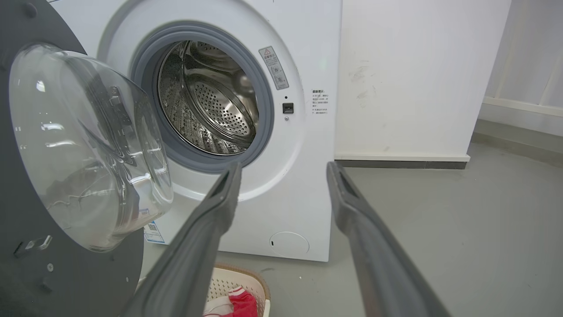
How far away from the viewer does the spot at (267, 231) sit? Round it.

Approximately 61 cm.

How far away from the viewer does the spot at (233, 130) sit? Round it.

Approximately 89 cm.

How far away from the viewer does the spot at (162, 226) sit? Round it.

Approximately 68 cm.

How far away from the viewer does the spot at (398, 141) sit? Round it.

Approximately 101 cm.

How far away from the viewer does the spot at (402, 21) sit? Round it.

Approximately 80 cm.

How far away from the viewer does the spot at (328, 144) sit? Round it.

Approximately 45 cm.

